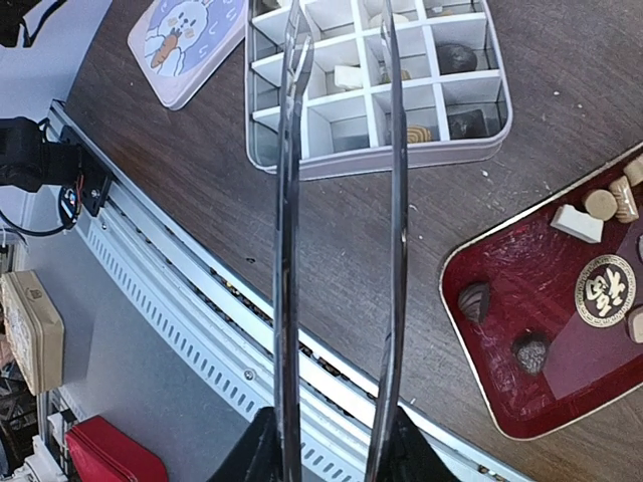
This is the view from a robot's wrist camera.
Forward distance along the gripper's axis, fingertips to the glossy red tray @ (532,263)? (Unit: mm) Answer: about 130 mm
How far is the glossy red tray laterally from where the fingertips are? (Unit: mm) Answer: right: 148 mm
